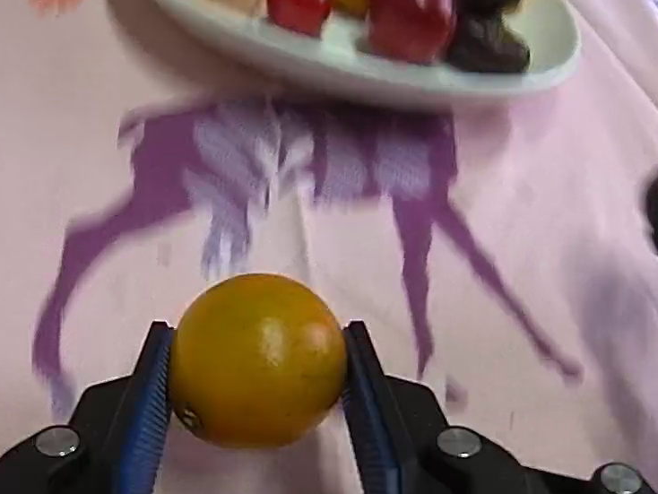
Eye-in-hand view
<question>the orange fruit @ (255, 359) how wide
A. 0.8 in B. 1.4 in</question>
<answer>B</answer>
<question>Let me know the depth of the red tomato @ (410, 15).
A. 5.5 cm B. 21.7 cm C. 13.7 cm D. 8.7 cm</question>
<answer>B</answer>
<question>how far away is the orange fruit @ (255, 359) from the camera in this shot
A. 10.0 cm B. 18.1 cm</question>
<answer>A</answer>
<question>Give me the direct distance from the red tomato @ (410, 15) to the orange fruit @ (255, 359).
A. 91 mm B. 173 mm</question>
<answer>B</answer>
